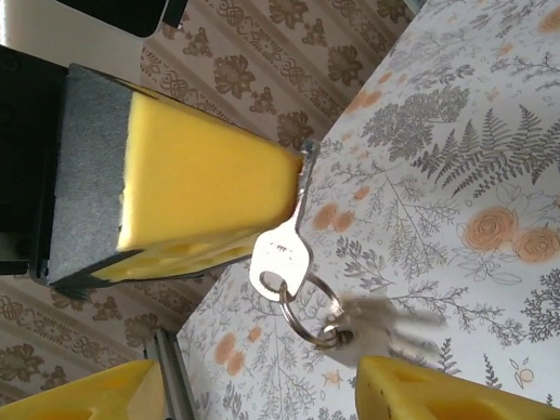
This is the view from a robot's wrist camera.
[request] Distance and direction, both horizontal and vertical, from the gripper's aim to the key at pixel [281, 246]? Tell me briefly.
[reply] About 0.006 metres right and 0.020 metres up.
[request] Range to the key at pixel [281, 246]? Tell me briefly.
[reply] It's roughly 0.106 metres from the lens.
